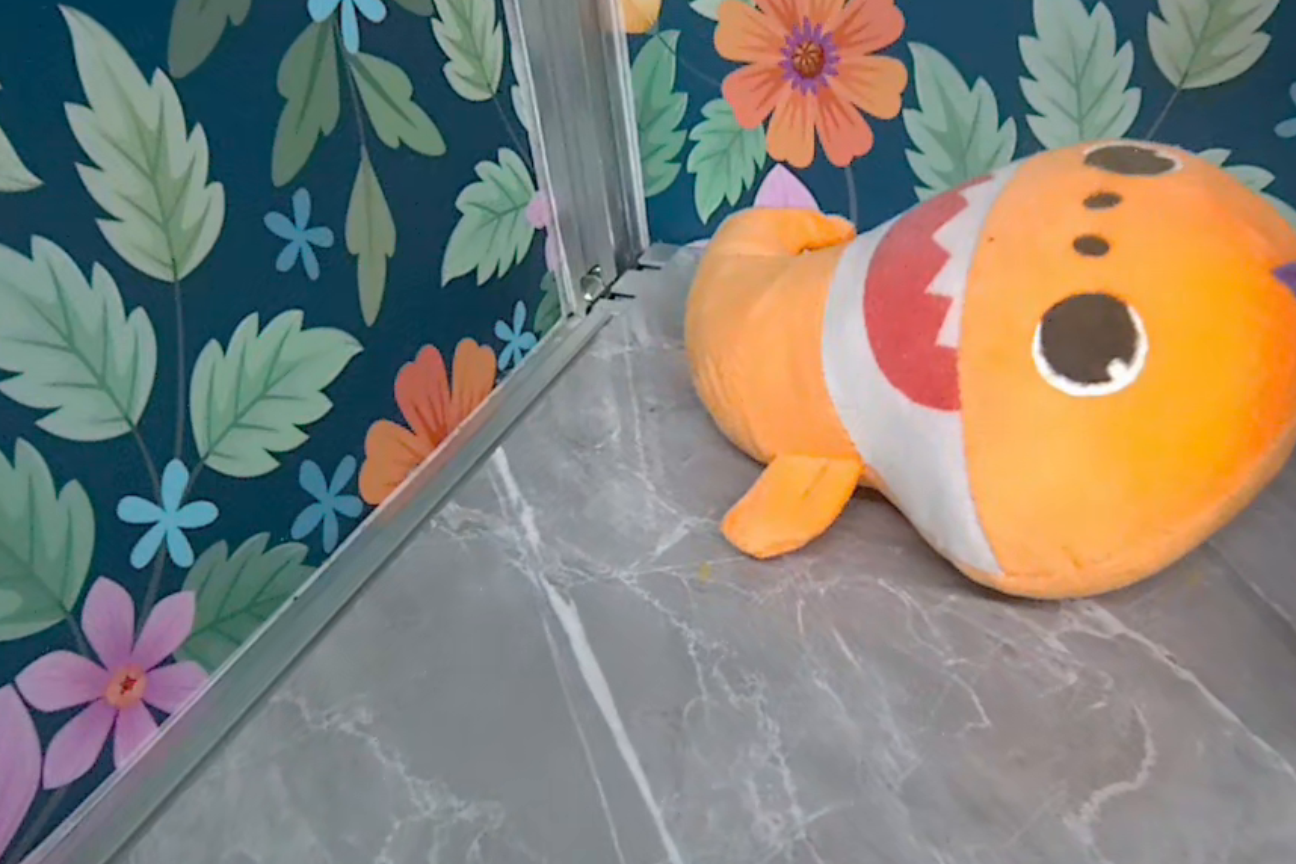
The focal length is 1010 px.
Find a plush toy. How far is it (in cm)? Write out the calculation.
Location: (1044, 357)
Edge pixels: (1058, 151), (1095, 592)
Size in pixels = √((1095 - 1058)² + (592 - 151)²) = 443 px
Physical size ≈ 10.2 cm
Depth = focal length · physical size / size in pixels = 1010 · 10.2 / 443 = 23.3 cm
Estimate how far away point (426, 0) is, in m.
0.40
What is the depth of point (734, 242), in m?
0.34
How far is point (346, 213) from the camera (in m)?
0.38
